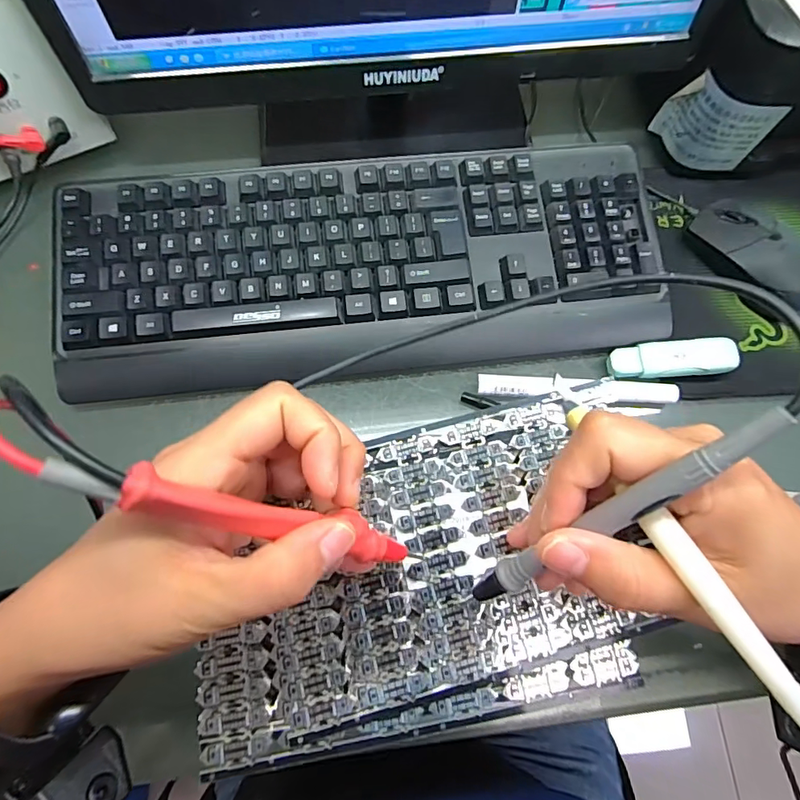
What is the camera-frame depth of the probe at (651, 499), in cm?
16.0
